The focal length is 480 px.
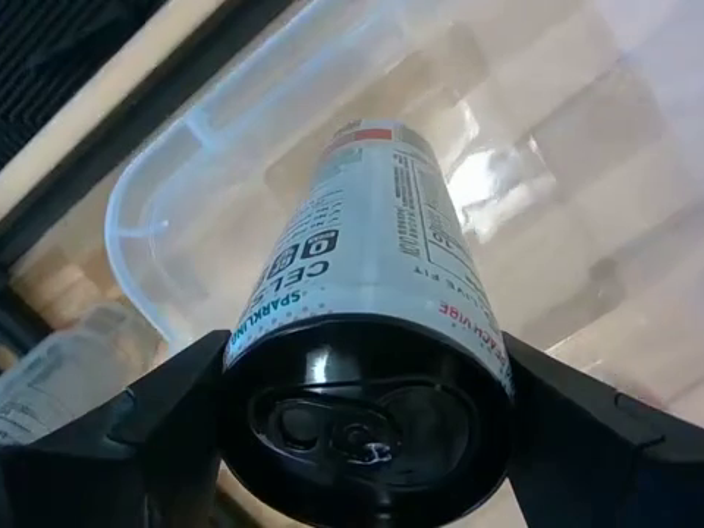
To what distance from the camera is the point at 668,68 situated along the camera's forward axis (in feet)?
0.89

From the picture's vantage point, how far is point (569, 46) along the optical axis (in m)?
0.27

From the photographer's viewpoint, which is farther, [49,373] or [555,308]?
[555,308]

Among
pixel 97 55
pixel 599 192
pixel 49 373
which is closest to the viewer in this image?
pixel 49 373

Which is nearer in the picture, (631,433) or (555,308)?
(631,433)

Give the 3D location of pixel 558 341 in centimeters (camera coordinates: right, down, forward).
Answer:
(13.4, 5.1, 32.1)

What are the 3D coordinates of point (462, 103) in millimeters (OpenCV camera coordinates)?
(61, -90, 273)

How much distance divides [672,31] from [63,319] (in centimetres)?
40.1

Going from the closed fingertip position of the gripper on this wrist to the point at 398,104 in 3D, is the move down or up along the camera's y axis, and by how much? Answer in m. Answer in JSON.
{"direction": "up", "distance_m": 0.110}

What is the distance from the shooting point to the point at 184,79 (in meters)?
0.25

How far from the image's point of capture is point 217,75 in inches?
10.36

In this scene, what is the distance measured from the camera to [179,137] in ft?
0.44

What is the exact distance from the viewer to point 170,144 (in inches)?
5.29

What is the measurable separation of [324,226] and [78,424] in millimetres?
62

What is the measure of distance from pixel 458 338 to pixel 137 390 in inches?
2.04

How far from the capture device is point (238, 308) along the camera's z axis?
1.010ft

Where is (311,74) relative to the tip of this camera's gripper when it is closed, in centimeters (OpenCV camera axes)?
(-2.4, -12.6, 15.5)

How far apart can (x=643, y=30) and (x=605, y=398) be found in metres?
0.27

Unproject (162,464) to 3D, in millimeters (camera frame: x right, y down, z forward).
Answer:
(-26, 28, 63)

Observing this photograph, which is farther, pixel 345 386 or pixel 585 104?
pixel 585 104

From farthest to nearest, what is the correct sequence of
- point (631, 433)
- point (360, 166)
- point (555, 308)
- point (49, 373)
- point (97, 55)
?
point (97, 55), point (555, 308), point (49, 373), point (360, 166), point (631, 433)

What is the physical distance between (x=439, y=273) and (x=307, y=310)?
2.8cm

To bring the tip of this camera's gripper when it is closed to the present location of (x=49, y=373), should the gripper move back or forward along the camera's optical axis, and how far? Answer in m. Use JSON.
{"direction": "forward", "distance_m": 0.107}

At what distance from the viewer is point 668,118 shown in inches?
11.01

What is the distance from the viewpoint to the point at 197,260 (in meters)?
0.30

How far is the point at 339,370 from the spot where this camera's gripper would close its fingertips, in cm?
3.3
